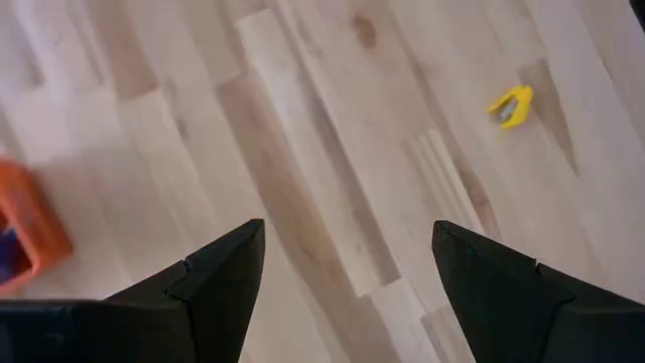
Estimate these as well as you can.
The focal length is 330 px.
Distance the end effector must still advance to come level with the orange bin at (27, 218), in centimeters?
12.4 cm
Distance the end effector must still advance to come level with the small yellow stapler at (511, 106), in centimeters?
20.9 cm
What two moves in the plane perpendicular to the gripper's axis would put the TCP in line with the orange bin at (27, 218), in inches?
Left 9.3 in; down 2.1 in
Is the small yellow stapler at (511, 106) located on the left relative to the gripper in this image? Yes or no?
No
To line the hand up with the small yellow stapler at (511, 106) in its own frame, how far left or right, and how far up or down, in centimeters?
Right 16.1 cm; up 2.1 cm
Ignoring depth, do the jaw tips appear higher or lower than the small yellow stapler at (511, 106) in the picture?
Lower
